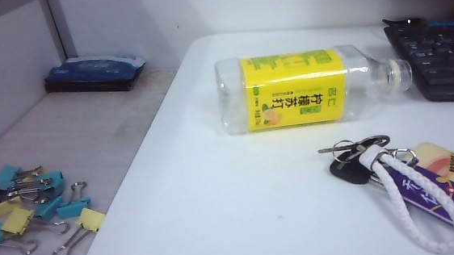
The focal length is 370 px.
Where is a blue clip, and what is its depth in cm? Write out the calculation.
Pixel: (46, 210)
Edge pixels: (39, 216), (60, 196)
Span in the image = sqrt((60 - 39)^2 + (216 - 196)^2) = 29 px
Actual span ≈ 2.7 cm
Depth = focal length * actual span / span in the image = 370 * 2.7 / 29 = 34.4 cm
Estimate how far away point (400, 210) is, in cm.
22.6
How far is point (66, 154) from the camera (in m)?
0.418
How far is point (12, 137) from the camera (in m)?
0.458
